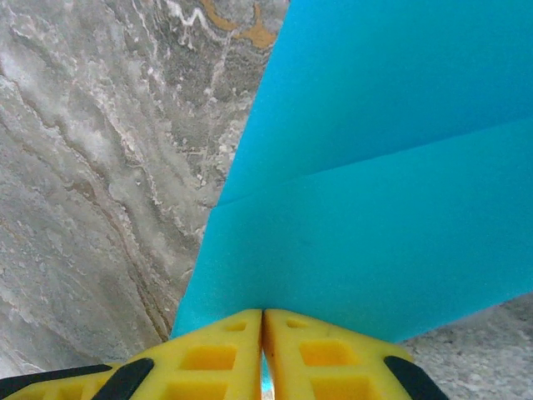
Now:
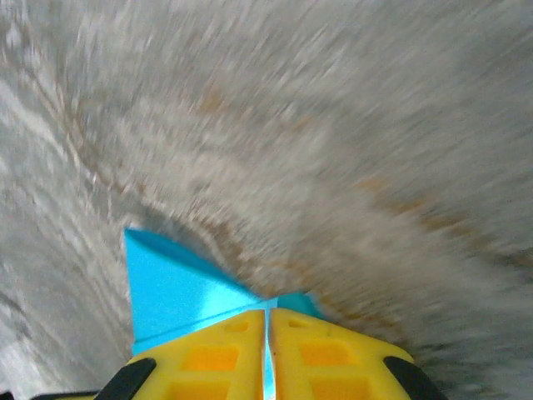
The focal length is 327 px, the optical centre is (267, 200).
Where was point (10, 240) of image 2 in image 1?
out of view
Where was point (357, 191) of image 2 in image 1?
out of view
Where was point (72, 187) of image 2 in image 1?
[119, 36]
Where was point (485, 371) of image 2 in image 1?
out of view
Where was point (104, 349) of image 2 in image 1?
[108, 310]
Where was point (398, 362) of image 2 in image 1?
on the gripper
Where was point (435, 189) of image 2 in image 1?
out of view
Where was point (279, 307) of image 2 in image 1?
moved
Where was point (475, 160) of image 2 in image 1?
out of view
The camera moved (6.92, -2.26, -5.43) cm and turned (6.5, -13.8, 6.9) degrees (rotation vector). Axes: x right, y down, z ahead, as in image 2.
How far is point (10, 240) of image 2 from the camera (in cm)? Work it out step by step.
Same point in image 1: out of view, so can't triangulate
Depth by eye ≈ 23.8 cm
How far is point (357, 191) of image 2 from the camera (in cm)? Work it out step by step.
Same point in image 1: out of view, so can't triangulate
Depth by eye ≈ 6.8 cm
